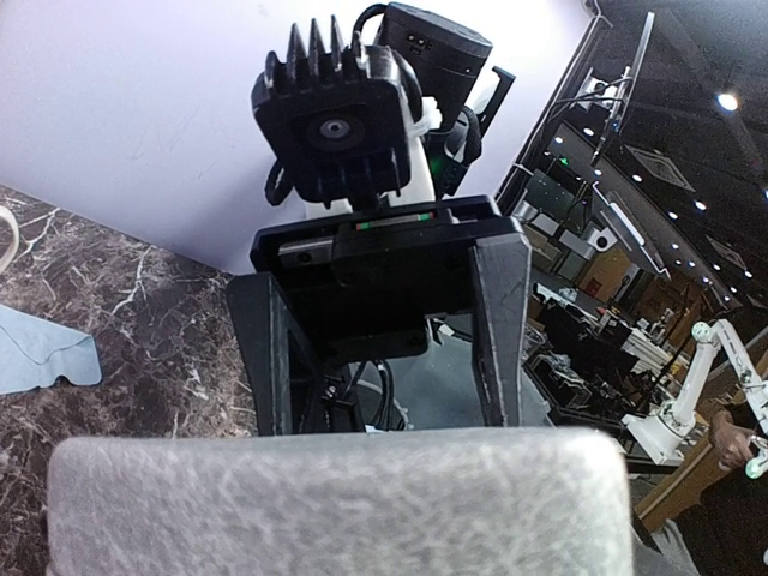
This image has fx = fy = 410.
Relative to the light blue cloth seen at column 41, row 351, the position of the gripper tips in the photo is lower.
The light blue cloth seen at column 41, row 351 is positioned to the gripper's left.
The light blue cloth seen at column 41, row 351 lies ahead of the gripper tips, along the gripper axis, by 18.2 centimetres.
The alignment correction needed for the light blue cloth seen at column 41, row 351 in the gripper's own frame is 31.4 centimetres to the left and 8.5 centimetres down.
